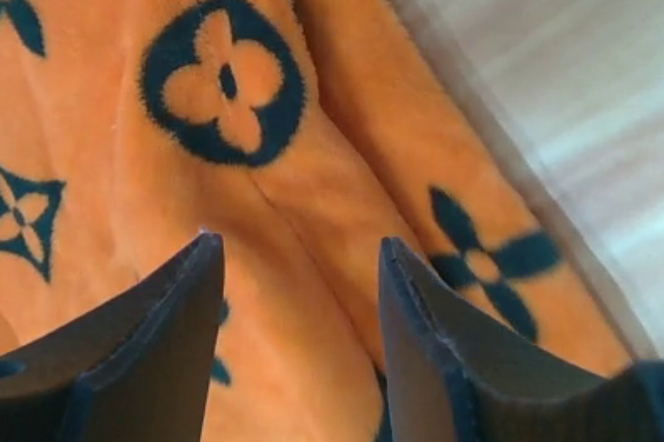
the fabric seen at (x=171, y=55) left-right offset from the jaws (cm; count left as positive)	4.1
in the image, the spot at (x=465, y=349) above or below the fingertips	below
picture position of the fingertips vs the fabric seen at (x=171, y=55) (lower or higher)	lower
